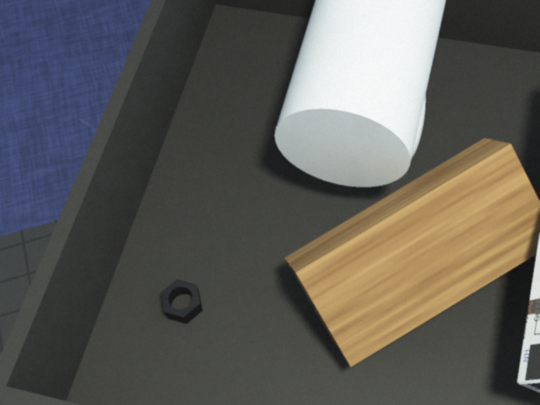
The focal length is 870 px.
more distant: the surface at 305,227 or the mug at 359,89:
the surface at 305,227
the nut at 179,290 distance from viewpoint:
18.2 inches
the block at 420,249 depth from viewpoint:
16.2 inches
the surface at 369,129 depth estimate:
15.9 inches
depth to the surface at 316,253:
16.2 inches
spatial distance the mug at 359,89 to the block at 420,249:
3.2 inches
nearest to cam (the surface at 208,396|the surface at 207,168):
the surface at 208,396
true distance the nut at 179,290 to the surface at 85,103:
5.9 inches
